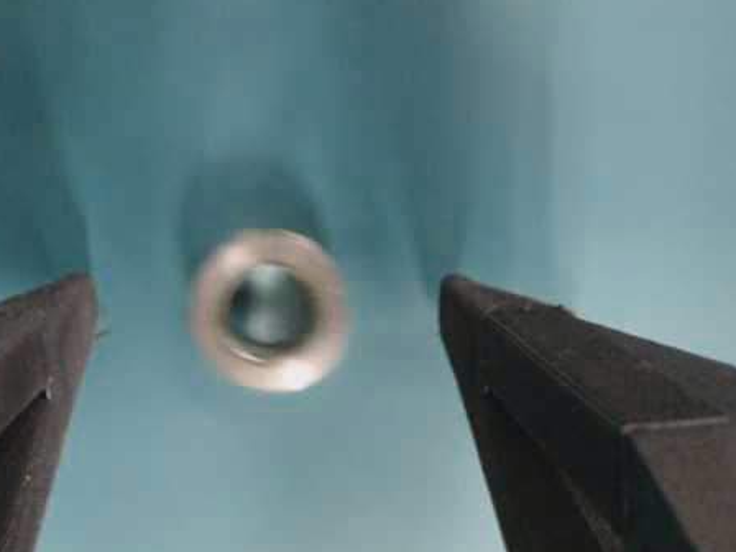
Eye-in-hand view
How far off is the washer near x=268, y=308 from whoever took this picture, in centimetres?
17.0
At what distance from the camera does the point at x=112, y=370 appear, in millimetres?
173
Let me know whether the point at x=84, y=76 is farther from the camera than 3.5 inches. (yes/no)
Yes.
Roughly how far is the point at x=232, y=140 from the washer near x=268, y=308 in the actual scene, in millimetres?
28
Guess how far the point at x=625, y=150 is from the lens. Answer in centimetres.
17.8
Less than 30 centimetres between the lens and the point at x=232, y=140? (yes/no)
Yes.
